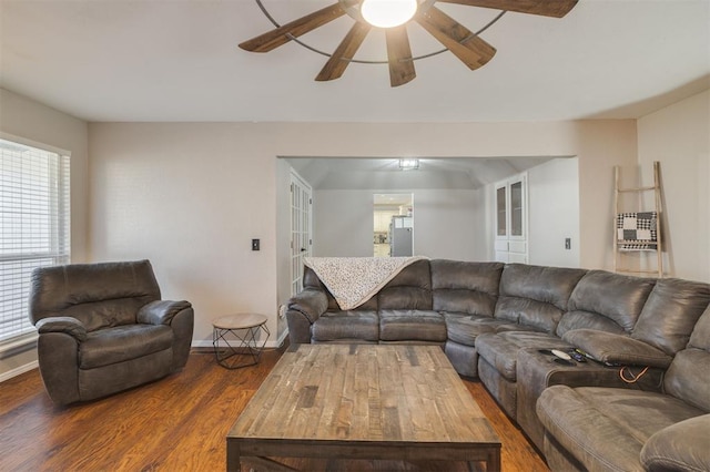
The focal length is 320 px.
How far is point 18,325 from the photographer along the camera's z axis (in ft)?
9.48

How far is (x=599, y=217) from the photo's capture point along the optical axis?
11.5ft

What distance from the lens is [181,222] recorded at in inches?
140

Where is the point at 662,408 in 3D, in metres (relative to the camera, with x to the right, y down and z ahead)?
(1.40, 0.78, 1.46)

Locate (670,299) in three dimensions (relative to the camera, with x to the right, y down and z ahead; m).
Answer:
(1.85, 0.37, 1.88)

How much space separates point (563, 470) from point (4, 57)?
165 inches

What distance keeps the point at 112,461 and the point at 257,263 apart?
6.71ft

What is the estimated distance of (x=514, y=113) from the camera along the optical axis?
330cm

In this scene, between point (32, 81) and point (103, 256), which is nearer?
point (32, 81)

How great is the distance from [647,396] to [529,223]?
3169mm

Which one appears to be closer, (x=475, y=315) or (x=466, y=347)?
(x=466, y=347)

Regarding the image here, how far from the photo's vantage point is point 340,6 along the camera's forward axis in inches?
49.1

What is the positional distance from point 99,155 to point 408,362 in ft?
12.9

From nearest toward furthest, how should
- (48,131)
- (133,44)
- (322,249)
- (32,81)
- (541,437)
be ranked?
(541,437)
(133,44)
(32,81)
(48,131)
(322,249)

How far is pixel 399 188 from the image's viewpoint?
645cm

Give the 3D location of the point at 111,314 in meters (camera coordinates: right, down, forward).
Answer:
(-2.18, 0.70, 2.88)

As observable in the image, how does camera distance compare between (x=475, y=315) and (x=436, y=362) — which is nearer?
(x=436, y=362)

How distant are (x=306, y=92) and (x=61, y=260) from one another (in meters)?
3.06

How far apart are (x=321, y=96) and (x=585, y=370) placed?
9.09 ft

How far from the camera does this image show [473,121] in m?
3.54

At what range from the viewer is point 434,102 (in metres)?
3.03

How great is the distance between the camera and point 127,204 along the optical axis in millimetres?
3566

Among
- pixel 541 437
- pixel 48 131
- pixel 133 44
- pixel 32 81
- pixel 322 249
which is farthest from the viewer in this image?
pixel 322 249
